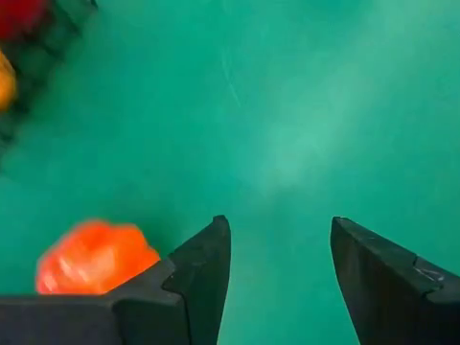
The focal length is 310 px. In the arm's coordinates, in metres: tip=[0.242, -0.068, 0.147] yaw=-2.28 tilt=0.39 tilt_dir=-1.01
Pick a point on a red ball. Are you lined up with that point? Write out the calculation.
Red ball: pixel (3, 18)
Where the gripper would land: (244, 202)
Offset right in the image ≈ -0.163 m
Offset up in the image ≈ 0.127 m
Image right, in the arm's axes = (cos(yaw), sin(yaw)) = (cos(-2.28), sin(-2.28)) = (-0.651, -0.759)
Image up, in the arm's axes = (-sin(yaw), cos(yaw)) = (0.759, -0.651)
Move = offset right * image right + offset up * image up = -0.163 * (-0.651, -0.759) + 0.127 * (0.759, -0.651) = (0.203, 0.041) m
New position = tip + move = (0.242, -0.068) + (0.203, 0.041) = (0.445, -0.027) m
Distance to move = sqrt(0.203^2 + 0.041^2) = 0.207 m
Lined up (within 0.02 m)? 0.207 >= 0.02, so no
